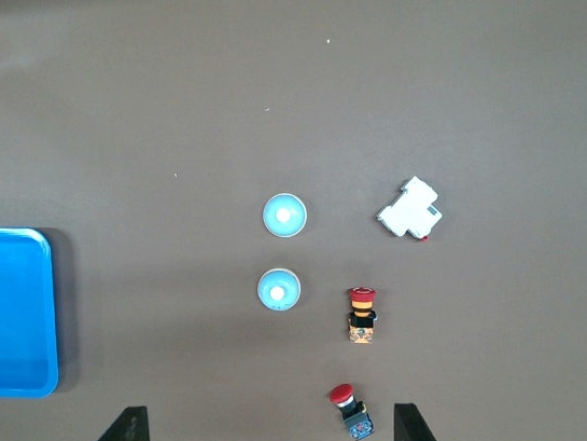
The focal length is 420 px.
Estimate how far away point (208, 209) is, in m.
0.628
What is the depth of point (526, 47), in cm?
57.7
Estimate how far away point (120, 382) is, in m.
0.666
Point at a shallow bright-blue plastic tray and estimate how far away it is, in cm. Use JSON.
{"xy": [2, 297], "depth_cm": 65.3}
